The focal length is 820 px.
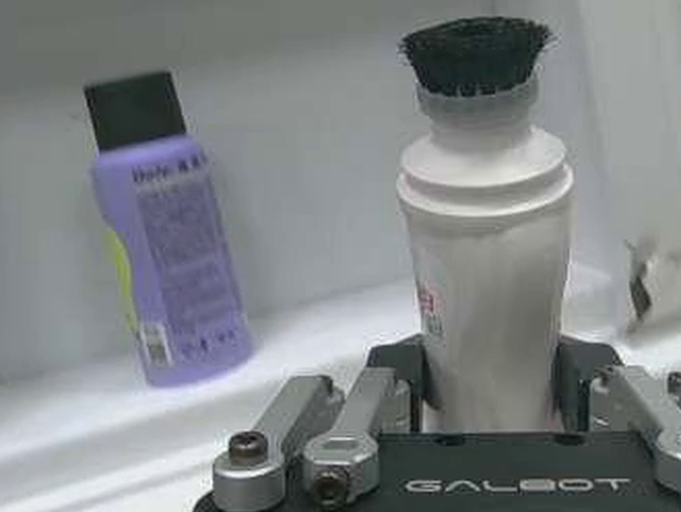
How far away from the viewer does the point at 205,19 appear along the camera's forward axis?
360 mm

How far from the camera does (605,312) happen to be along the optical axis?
13.18 inches

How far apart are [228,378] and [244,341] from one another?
1.7cm

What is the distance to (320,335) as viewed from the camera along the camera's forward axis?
357 millimetres

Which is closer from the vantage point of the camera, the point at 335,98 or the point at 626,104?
the point at 626,104

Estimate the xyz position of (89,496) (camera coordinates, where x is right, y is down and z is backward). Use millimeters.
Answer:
(-87, 84, -311)

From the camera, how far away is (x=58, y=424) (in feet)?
1.088

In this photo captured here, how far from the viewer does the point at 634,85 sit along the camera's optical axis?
0.287 meters

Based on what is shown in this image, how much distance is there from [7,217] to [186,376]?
108 millimetres

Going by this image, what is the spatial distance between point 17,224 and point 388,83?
0.568 ft

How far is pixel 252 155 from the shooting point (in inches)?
14.88

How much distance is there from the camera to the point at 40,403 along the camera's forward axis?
1.161 ft

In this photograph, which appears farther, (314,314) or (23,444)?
(314,314)

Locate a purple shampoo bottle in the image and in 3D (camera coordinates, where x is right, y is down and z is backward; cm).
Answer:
[168, 234], at (-6.3, -0.9, -31.6)

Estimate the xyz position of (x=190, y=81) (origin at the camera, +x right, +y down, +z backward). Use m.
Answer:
(-0.065, -0.078, -0.365)

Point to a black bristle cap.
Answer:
(479,56)

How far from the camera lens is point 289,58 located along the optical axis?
0.371m

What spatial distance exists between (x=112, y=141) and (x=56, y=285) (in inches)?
3.44
